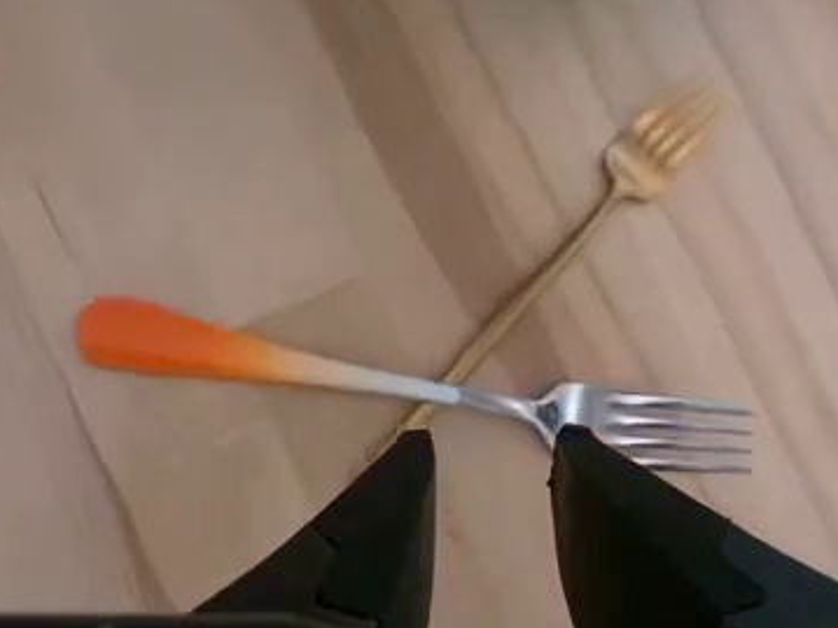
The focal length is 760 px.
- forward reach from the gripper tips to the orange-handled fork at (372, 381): 11.2 centimeters.
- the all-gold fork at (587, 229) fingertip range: 16.5 centimeters.
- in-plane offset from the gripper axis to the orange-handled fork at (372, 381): Left 2.8 centimeters / down 4.0 centimeters.
